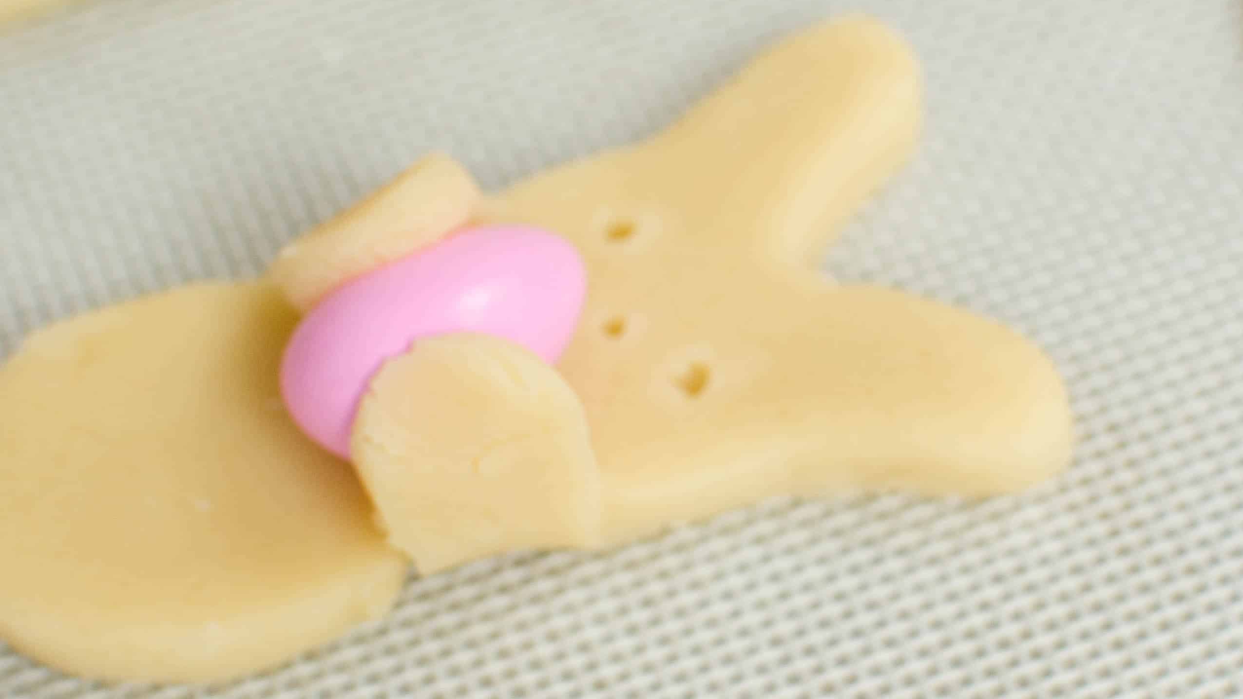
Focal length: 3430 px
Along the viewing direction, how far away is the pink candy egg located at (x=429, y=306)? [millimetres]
The z-distance from the camera to the pink candy egg located at (x=429, y=306) is 254 millimetres.
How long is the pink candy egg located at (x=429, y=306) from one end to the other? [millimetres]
Lengthwise, the pink candy egg located at (x=429, y=306) comes in at around 24 millimetres.
